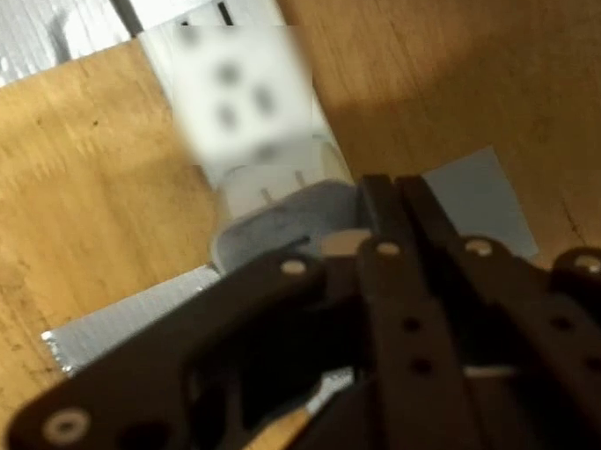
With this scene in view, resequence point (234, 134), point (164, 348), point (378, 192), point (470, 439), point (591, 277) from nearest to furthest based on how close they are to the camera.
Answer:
1. point (470, 439)
2. point (164, 348)
3. point (591, 277)
4. point (378, 192)
5. point (234, 134)

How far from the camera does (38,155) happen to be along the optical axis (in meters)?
0.23

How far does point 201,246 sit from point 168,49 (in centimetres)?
7.9

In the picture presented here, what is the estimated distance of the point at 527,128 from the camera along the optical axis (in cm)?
23.2

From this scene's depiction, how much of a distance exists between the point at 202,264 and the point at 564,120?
0.468 ft

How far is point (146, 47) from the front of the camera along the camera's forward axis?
196 mm

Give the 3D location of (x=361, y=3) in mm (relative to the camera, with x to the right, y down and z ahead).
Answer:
(21, -76, 218)

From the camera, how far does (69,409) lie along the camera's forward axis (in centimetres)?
8.5

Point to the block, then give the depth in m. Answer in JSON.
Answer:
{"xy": [282, 225], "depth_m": 0.180}

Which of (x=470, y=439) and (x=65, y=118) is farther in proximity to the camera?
(x=65, y=118)

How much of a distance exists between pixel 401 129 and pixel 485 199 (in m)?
0.04

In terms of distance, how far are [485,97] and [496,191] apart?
35mm

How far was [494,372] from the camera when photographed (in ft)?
0.34

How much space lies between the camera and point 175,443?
86 millimetres

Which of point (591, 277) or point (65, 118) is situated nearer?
point (591, 277)

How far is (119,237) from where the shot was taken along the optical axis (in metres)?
0.24

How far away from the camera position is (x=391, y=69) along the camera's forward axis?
225 mm

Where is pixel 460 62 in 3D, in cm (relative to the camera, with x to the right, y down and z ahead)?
(5.6, -5.7, 22.5)
